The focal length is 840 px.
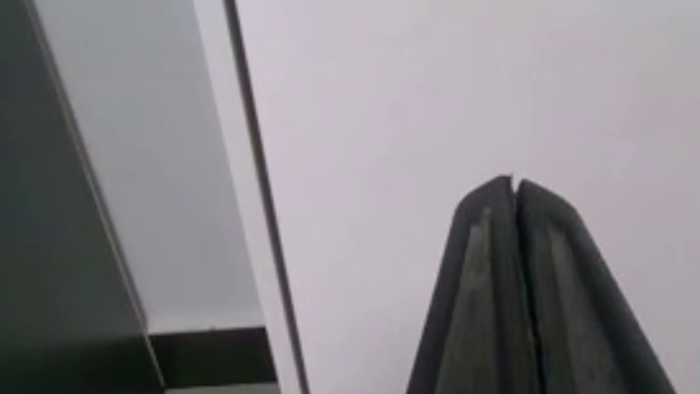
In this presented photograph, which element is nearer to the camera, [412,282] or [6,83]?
[412,282]

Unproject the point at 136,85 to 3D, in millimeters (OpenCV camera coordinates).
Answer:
(-141, -74, 585)

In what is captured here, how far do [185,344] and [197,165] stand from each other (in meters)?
0.184

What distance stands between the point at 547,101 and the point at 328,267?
111mm

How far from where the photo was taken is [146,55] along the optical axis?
0.572 meters

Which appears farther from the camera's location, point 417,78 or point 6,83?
point 6,83

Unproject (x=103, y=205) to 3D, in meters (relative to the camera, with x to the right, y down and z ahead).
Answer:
(-0.181, 0.008, 0.647)

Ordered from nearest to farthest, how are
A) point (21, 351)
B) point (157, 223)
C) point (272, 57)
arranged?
point (272, 57) → point (21, 351) → point (157, 223)

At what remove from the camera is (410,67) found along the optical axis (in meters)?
0.281

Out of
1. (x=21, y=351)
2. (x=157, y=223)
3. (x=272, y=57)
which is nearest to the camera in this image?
(x=272, y=57)

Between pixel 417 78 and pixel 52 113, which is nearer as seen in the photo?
pixel 417 78

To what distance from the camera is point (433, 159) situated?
0.998 ft

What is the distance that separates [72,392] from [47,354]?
4.6 cm

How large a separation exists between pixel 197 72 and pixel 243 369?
0.934ft

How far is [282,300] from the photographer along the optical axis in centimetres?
34.9

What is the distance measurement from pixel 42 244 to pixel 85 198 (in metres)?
0.080

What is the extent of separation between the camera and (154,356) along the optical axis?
2.413 feet

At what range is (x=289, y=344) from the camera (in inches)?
14.44

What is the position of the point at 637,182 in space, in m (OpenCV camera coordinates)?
(0.111, -0.005, 0.312)

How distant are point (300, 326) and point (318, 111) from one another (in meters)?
0.109

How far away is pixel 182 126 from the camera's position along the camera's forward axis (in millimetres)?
604

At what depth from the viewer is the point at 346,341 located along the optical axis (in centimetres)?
36.6

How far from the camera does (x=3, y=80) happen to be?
0.512 m
